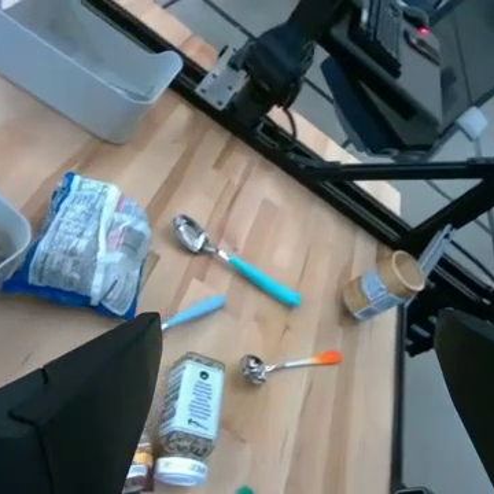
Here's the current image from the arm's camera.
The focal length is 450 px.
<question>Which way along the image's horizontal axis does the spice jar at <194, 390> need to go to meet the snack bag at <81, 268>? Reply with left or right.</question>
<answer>left</answer>
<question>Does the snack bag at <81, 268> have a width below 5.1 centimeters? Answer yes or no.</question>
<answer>No.</answer>
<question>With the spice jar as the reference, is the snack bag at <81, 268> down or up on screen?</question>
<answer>up</answer>
